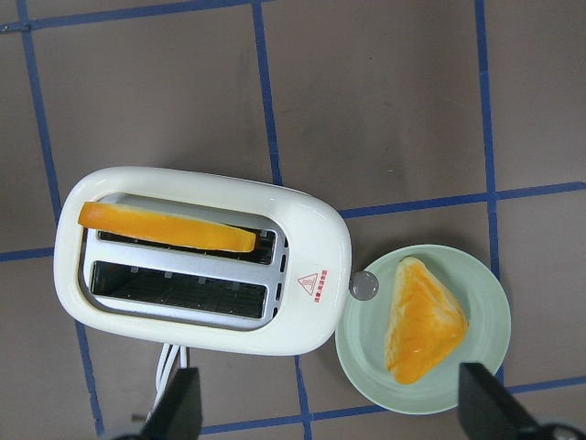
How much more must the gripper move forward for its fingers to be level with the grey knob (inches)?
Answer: About 7.2 inches.
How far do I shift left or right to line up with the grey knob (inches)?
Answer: Right: 1.7 inches.
